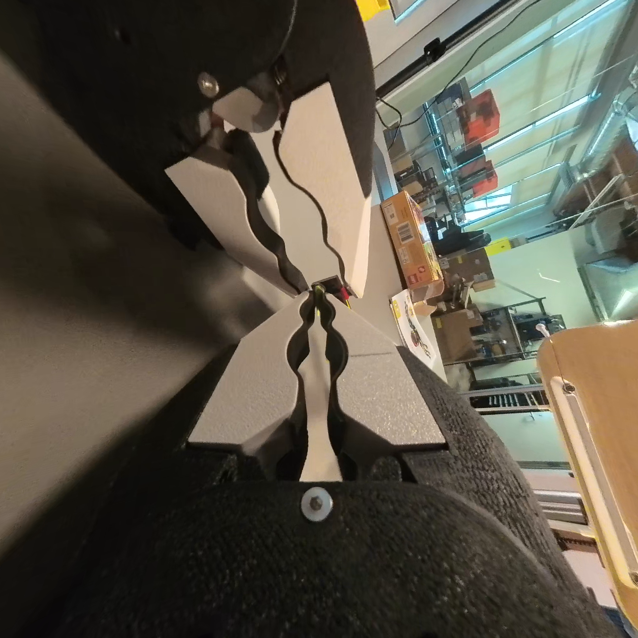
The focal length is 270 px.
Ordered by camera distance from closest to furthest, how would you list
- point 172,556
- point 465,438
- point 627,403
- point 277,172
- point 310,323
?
point 172,556, point 465,438, point 310,323, point 277,172, point 627,403

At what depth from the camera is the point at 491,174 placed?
14.142 feet

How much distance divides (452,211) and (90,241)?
18.664 ft

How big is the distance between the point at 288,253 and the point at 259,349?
120 millimetres

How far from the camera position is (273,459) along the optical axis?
0.07m

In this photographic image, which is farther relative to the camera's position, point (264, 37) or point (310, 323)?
point (310, 323)

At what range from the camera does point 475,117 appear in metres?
3.17

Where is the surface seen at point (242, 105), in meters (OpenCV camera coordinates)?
(-0.030, -0.082, 0.103)

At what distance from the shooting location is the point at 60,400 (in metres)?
0.08

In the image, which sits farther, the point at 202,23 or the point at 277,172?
the point at 277,172

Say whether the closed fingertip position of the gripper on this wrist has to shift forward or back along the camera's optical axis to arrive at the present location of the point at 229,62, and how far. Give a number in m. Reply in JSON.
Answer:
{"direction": "back", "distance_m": 0.075}

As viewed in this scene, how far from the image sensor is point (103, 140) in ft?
0.34

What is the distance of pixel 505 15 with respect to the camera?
2280 millimetres

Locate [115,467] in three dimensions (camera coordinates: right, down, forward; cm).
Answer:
(-6.6, 4.8, 8.7)

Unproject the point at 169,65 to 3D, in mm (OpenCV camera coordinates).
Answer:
(-44, -75, 79)

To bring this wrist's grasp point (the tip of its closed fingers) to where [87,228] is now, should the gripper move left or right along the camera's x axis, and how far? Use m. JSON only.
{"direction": "left", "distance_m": 0.084}

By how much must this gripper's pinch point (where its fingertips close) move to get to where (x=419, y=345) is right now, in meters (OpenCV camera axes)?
(0.155, 0.055, 0.257)

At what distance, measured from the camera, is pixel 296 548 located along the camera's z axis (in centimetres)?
4.5

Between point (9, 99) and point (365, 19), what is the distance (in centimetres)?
40.1

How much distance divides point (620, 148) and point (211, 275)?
625.7 centimetres

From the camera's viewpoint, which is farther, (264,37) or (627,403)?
(627,403)

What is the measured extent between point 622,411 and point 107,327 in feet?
1.67

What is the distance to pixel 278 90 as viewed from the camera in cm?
8.9

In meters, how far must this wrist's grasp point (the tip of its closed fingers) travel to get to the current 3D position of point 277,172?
0.13

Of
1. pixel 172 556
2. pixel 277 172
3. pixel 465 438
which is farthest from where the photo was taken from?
pixel 277 172

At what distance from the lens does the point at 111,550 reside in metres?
0.05

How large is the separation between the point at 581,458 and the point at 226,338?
1.414 ft
